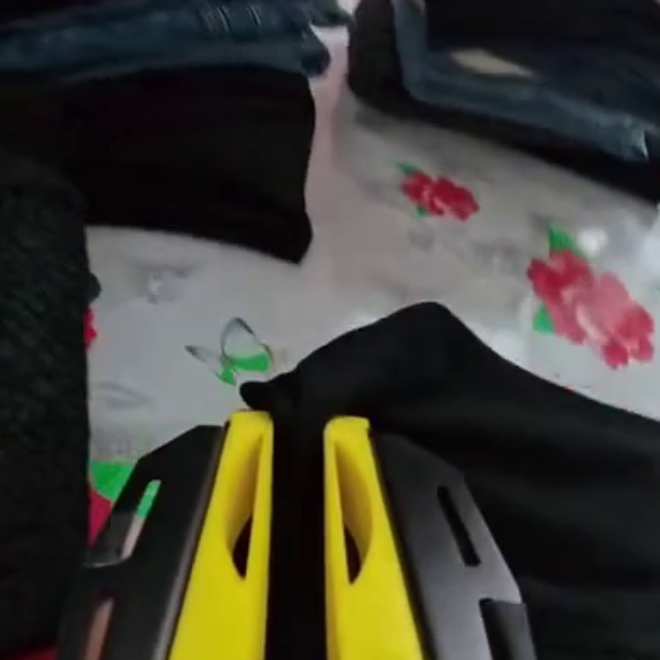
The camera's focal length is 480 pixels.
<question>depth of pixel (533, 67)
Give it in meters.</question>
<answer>0.51 m</answer>
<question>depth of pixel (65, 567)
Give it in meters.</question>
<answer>0.21 m</answer>
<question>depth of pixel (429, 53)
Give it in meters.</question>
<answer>0.53 m</answer>
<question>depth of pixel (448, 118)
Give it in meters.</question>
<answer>0.64 m</answer>
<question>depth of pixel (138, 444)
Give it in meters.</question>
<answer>0.30 m</answer>
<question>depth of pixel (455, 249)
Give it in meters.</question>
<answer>0.49 m</answer>
